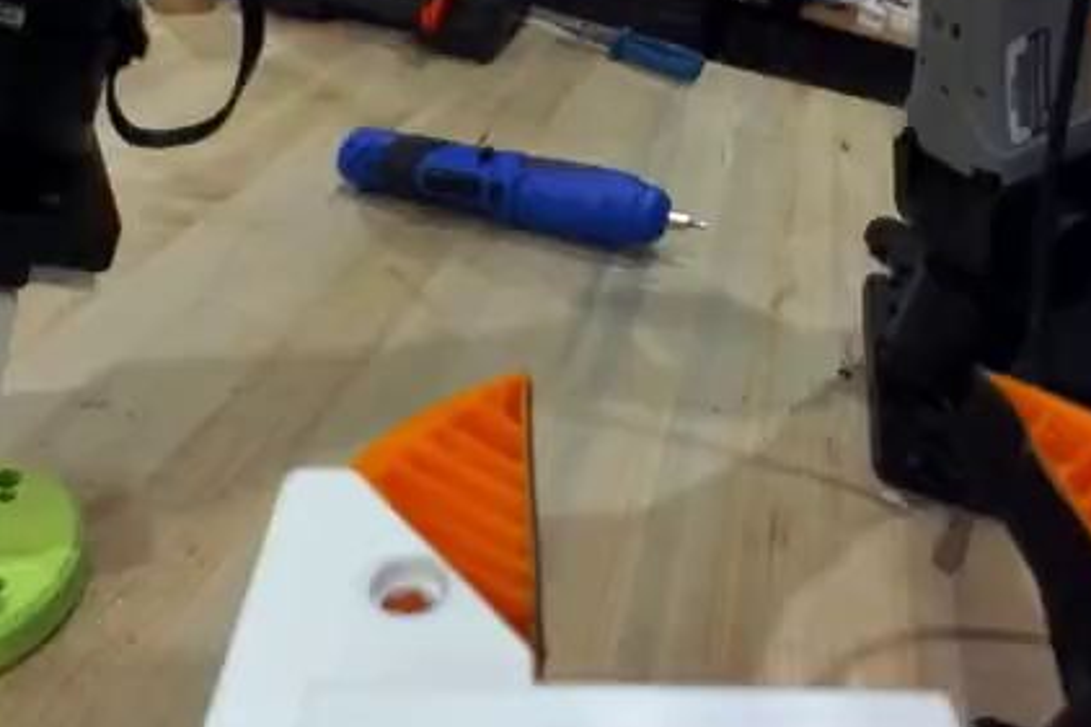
how long the screwdriver at (x=513, y=187) is, in centimetres? 22.9cm
How wide is the screwdriver at (x=513, y=187), so I know how far to open the claw, in centimetres? 4.6cm
What is the distance between the camera and the screwdriver at (x=513, y=187), in centimetres? 56.0cm
